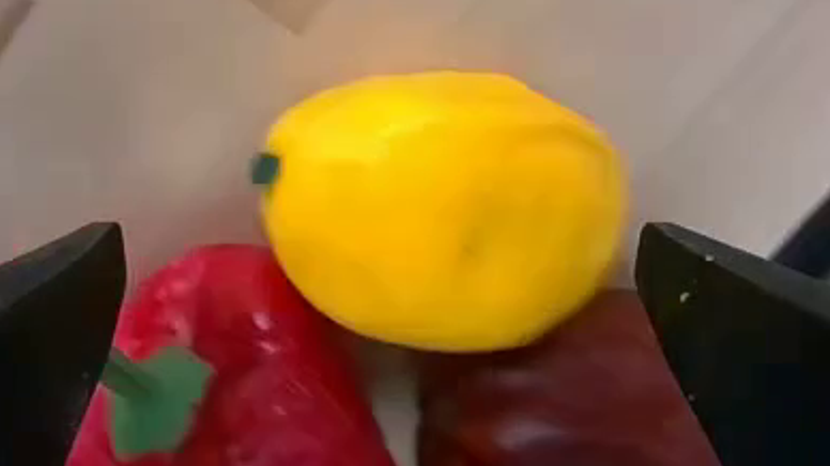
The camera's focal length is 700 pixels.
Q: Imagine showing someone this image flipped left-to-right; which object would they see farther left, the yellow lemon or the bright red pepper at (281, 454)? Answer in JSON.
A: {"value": "the yellow lemon"}
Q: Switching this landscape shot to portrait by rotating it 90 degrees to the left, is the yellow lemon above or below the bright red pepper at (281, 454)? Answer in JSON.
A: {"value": "above"}
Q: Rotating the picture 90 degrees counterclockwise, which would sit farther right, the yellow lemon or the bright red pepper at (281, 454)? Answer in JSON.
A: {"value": "the bright red pepper"}
